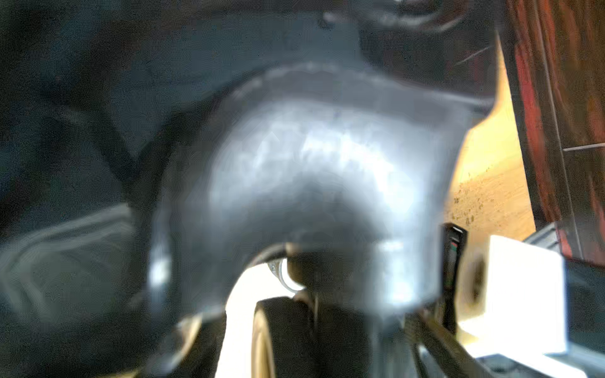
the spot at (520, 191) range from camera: 43.8 cm.
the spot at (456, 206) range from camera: 37.2 cm.
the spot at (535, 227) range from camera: 45.3 cm.
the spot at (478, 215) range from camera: 39.3 cm.
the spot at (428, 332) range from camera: 7.3 cm.
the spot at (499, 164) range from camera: 41.6 cm.
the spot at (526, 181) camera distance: 44.6 cm.
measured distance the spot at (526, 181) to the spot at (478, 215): 16.6 cm.
